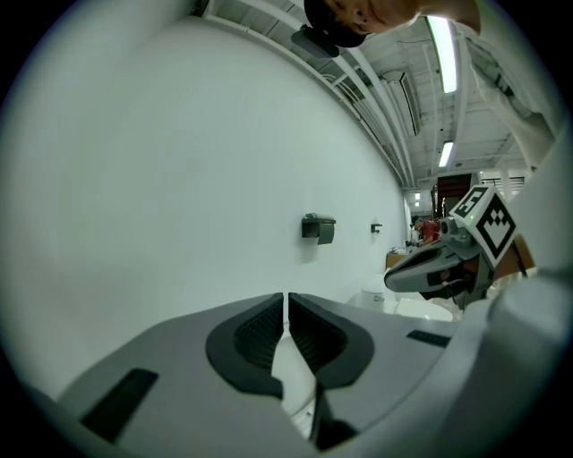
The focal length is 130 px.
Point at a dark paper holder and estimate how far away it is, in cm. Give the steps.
Pixel: (320, 227)
Edges: (301, 224), (333, 233)
Size in pixels = √((333 - 301)² + (233 - 224)²) = 33 px
Real size ≈ 17.7 cm
Depth = focal length · real size / size in pixels = 130 · 17.7 / 33 = 69.7 cm
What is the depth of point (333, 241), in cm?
88.4
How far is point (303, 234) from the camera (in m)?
0.701
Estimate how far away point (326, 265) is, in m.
0.828
